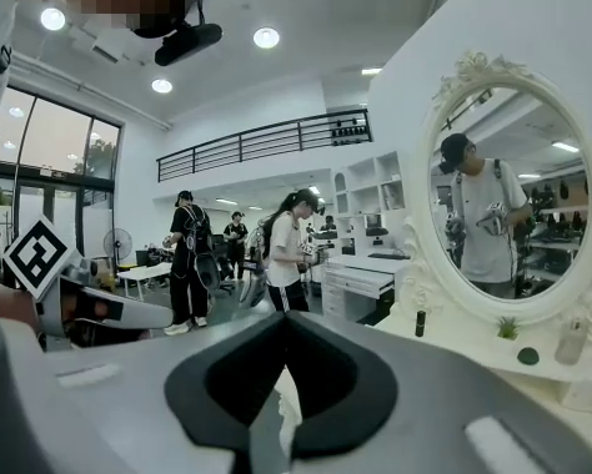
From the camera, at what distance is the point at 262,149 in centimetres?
414.2

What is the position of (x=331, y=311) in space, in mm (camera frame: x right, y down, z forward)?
(452, 941, 2326)

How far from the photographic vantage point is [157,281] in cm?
341.0

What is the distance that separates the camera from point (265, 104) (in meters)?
4.111

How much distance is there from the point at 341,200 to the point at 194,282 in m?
2.263

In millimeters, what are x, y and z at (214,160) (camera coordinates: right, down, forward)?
(-2141, -1996, 4414)

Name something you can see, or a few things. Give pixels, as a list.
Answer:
- oval mirror [511,197]

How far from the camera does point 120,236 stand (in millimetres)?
3577

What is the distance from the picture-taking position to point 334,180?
8.354 ft

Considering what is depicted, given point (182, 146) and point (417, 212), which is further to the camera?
point (182, 146)

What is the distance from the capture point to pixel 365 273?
5.754ft

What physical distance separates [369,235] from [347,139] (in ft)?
7.714

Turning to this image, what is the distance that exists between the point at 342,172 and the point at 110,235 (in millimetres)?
5227

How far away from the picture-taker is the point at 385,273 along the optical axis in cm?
166.9

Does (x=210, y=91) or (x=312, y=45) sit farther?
(x=210, y=91)

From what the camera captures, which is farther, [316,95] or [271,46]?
[316,95]

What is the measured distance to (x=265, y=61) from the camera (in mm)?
3346

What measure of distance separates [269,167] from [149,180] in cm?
375.3
